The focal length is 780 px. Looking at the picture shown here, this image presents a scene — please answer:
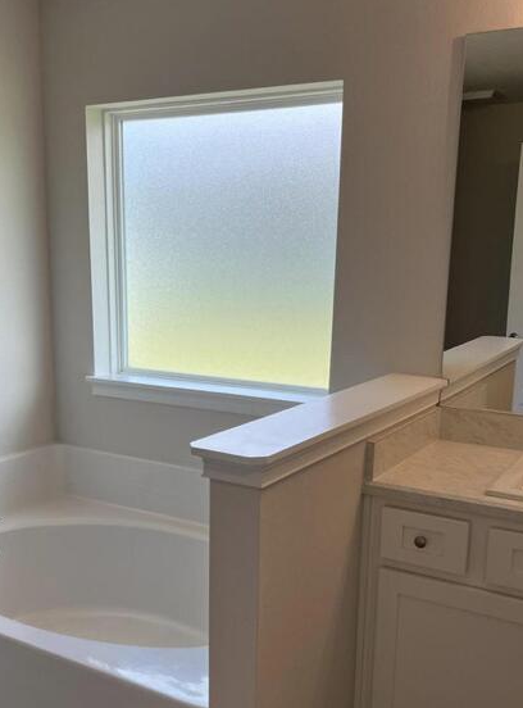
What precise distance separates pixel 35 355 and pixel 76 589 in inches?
36.6

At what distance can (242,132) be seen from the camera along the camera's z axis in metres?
2.86

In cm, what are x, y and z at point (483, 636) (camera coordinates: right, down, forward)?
(53, 67, 183)

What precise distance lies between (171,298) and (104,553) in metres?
1.02

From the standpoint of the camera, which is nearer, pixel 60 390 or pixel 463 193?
pixel 463 193

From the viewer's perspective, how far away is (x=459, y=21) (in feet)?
7.42

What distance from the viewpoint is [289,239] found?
2811 millimetres

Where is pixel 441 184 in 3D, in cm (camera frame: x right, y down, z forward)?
(51, -48, 232)

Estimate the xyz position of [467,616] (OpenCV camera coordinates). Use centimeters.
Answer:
(49, 62, 185)

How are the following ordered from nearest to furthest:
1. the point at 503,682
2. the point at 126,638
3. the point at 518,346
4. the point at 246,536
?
the point at 246,536
the point at 503,682
the point at 518,346
the point at 126,638

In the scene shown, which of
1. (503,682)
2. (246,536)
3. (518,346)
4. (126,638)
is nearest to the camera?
(246,536)

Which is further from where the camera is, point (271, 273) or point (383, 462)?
point (271, 273)

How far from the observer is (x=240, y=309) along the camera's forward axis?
2.95m

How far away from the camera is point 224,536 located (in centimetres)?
152

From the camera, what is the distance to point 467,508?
184cm

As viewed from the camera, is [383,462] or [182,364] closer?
[383,462]

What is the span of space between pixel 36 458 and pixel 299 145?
156 cm

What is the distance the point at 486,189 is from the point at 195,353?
125cm

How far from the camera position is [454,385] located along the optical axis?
2.39 metres

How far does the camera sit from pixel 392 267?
7.95ft

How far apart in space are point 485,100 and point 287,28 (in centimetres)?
67

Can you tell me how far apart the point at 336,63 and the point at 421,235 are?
59cm

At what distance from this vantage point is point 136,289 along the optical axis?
10.4 ft
